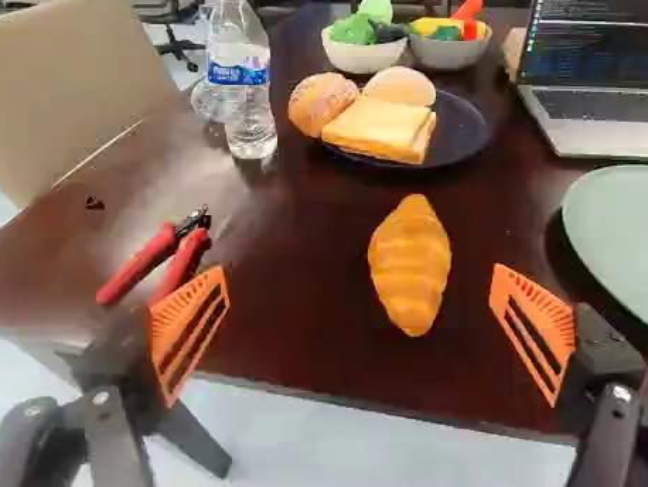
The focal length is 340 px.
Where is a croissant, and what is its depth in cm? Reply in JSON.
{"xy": [409, 256], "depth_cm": 25.3}
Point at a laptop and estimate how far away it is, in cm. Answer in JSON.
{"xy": [630, 21], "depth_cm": 50.9}
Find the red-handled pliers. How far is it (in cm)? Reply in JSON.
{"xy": [183, 238], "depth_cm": 31.4}
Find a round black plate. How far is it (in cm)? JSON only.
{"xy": [463, 132], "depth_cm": 46.3}
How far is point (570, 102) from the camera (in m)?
0.513
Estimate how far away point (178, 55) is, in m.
2.803
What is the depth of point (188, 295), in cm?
15.1
